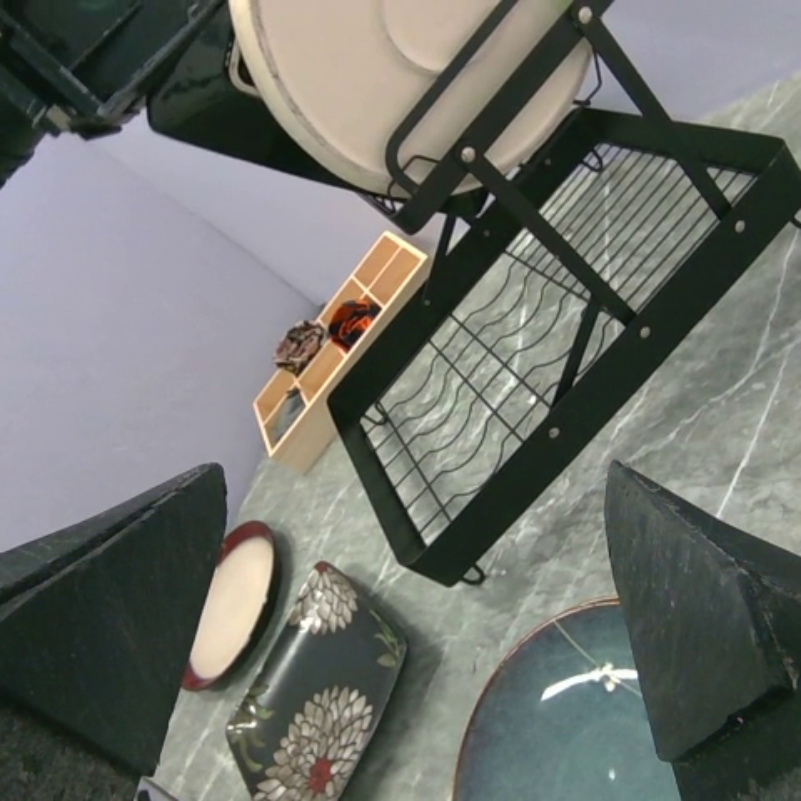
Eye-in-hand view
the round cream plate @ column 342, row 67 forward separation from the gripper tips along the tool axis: 25.8 cm
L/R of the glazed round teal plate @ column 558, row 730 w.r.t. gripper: right
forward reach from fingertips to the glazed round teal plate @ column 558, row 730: 1.8 cm
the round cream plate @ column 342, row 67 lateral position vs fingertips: left 4.3 cm
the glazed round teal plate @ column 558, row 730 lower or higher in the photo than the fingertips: lower
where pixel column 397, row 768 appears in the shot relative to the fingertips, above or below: below
